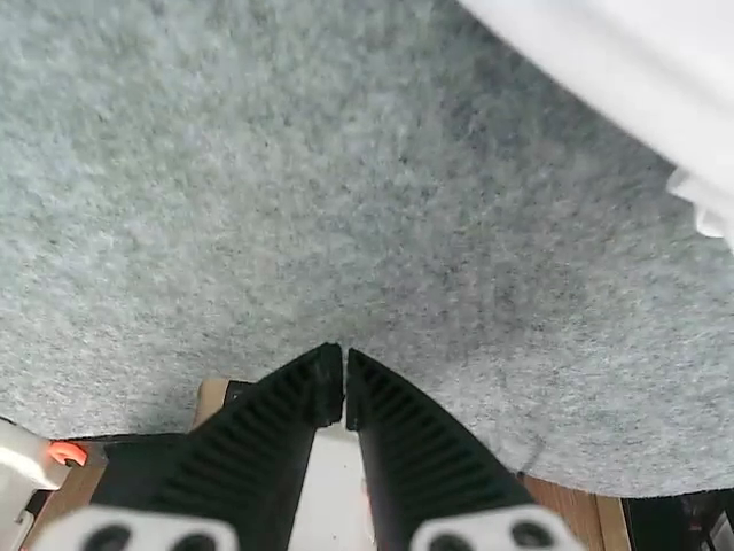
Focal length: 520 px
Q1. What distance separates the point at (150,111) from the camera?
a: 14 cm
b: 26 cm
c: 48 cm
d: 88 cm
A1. a

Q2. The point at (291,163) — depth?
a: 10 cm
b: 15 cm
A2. b

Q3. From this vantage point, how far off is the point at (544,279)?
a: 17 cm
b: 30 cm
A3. a

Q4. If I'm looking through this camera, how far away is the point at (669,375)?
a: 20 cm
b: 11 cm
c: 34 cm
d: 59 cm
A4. a

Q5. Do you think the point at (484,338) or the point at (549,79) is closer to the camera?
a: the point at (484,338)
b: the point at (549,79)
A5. b

